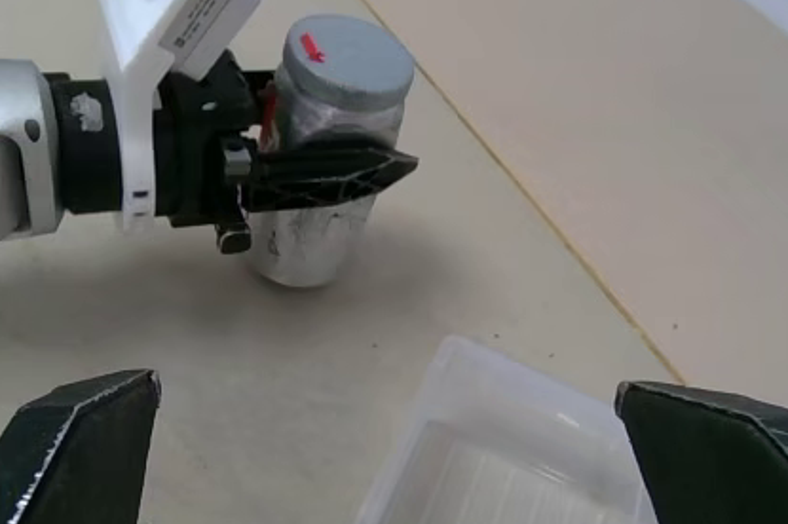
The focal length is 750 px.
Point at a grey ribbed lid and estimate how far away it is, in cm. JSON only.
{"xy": [346, 61], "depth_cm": 27.8}
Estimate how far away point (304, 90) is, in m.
0.275
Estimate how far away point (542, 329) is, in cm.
36.3
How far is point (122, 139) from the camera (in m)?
0.251
